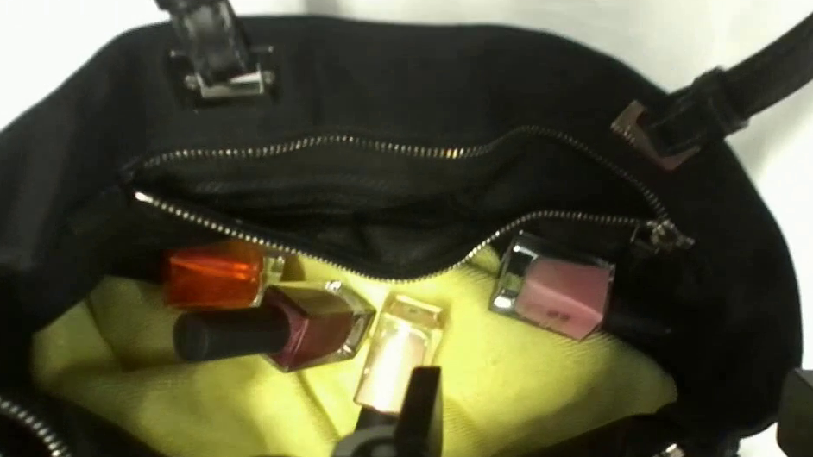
Depth reading at the orange bottle at x=213, y=277? Tell me briefly.
The estimated depth of the orange bottle at x=213, y=277 from the camera is 25 cm.
The orange bottle at x=213, y=277 from the peach bottle at x=396, y=359, distance? Tell me briefly.
Going straight from the orange bottle at x=213, y=277 to the peach bottle at x=396, y=359 covers 8 cm.
the pink bottle at x=564, y=292 how wide
Tell me briefly.
The estimated width of the pink bottle at x=564, y=292 is 4 cm.
